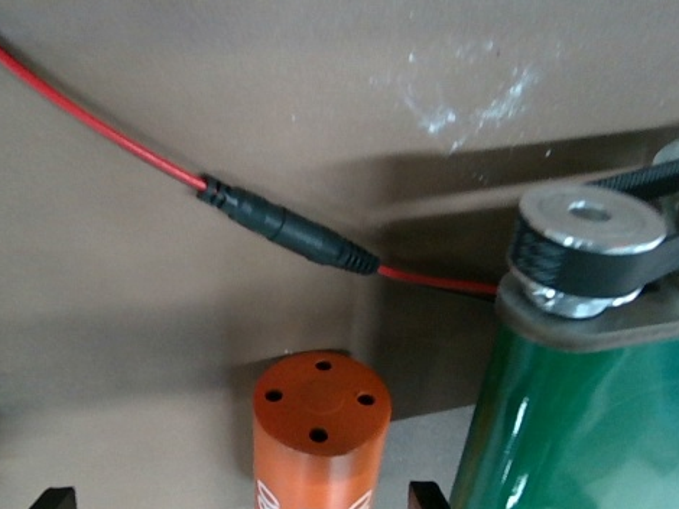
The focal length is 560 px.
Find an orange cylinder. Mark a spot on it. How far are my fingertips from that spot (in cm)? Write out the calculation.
Where the fingertips would meet: at (246, 495), depth ≈ 16.4 cm
Orange cylinder: at (321, 401), depth ≈ 18.0 cm
Forward = object depth - fingertip depth = 18.0 - 16.4 = 1.6 cm
Right of the fingertips ≈ 2.3 cm
Down from the fingertips ≈ -2.5 cm
Straight-line distance = sqrt(forward^2 + right^2 + down^2) = sqrt(1.6^2 + 2.3^2 + (-2.5)^2) = 3.8 cm
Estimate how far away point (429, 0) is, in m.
0.14
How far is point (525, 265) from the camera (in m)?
0.12
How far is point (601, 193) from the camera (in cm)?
12.2
